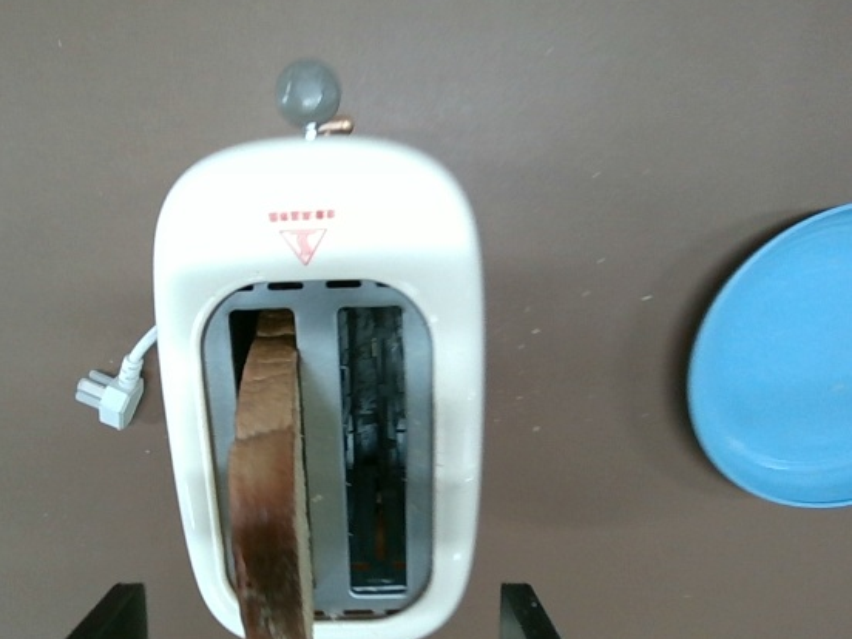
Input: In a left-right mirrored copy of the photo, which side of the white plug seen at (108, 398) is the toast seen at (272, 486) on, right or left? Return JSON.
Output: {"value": "left"}
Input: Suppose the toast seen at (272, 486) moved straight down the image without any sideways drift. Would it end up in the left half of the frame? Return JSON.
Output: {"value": "yes"}
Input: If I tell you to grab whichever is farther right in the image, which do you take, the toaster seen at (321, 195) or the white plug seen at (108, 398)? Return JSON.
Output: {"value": "the toaster"}
